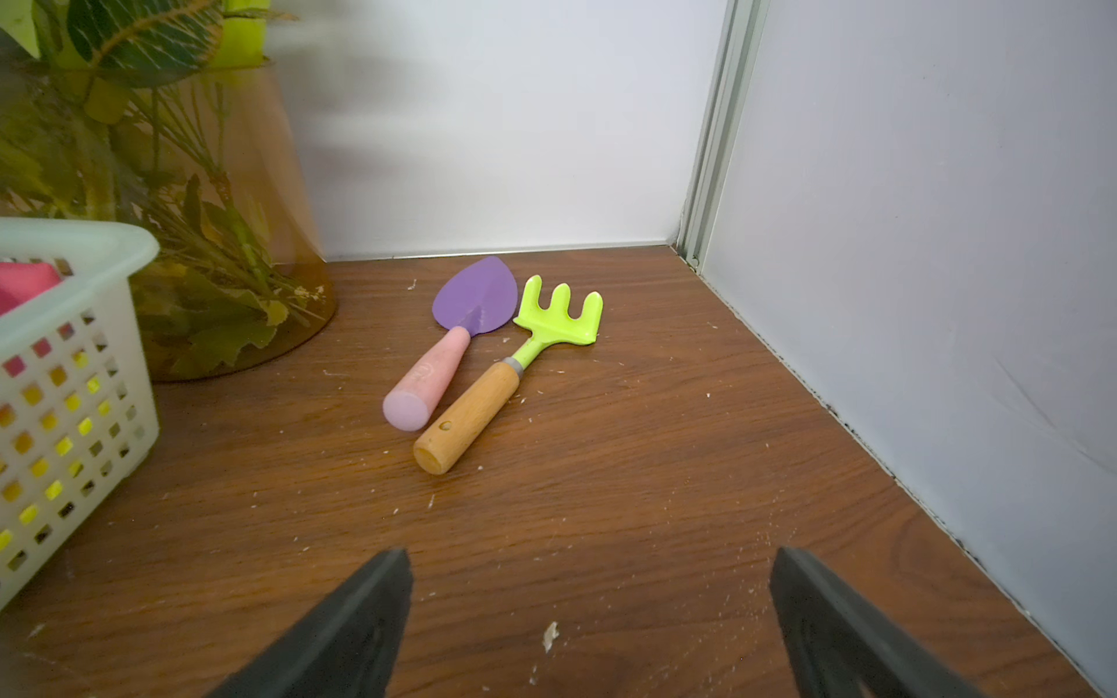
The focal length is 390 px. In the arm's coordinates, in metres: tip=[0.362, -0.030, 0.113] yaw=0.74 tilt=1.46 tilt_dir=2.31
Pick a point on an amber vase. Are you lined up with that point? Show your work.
Amber vase: at (160, 151)
Going straight down, the gripper lands: below the image
Offset right in the image ≈ -0.250 m
Offset up in the image ≈ 0.197 m
Image right, in the arm's axes = (cos(yaw), sin(yaw)) = (cos(0.74), sin(0.74)) = (0.738, 0.674)
Image up, in the arm's axes = (-sin(yaw), cos(yaw)) = (-0.674, 0.738)
Move = offset right × image right + offset up × image up = -0.250 × (0.738, 0.674) + 0.197 × (-0.674, 0.738) = (-0.317, -0.023) m
Goal = tip + move = (0.362, -0.030) + (-0.317, -0.023) = (0.045, -0.053) m
Distance to move = √((-0.317)² + (-0.023)²) = 0.318 m
Lined up (within 0.02 m)? 0.318 ≥ 0.02, so no
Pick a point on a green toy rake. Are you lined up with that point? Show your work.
Green toy rake: at (444, 442)
Going straight down, the gripper lands: below the image
Offset right in the image ≈ -0.076 m
Offset up in the image ≈ 0.110 m
Image right, in the arm's axes = (cos(yaw), sin(yaw)) = (cos(0.74), sin(0.74)) = (0.738, 0.674)
Image up, in the arm's axes = (-sin(yaw), cos(yaw)) = (-0.674, 0.738)
Move = offset right × image right + offset up × image up = -0.076 × (0.738, 0.674) + 0.110 × (-0.674, 0.738) = (-0.130, 0.030) m
Goal = tip + move = (0.362, -0.030) + (-0.130, 0.030) = (0.232, 0.000) m
Distance to move = √((-0.130)² + 0.030²) = 0.133 m
Lined up (within 0.02 m)? 0.133 ≥ 0.02, so no
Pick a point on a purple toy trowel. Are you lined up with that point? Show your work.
Purple toy trowel: at (475, 301)
Going straight down, the gripper lands: below the image
Offset right in the image ≈ -0.093 m
Offset up in the image ≈ 0.279 m
Image right, in the arm's axes = (cos(yaw), sin(yaw)) = (cos(0.74), sin(0.74)) = (0.738, 0.674)
Image up, in the arm's axes = (-sin(yaw), cos(yaw)) = (-0.674, 0.738)
Move = offset right × image right + offset up × image up = -0.093 × (0.738, 0.674) + 0.279 × (-0.674, 0.738) = (-0.257, 0.143) m
Goal = tip + move = (0.362, -0.030) + (-0.257, 0.143) = (0.105, 0.113) m
Distance to move = √((-0.257)² + 0.143²) = 0.294 m
Lined up (within 0.02 m)? 0.294 ≥ 0.02, so no
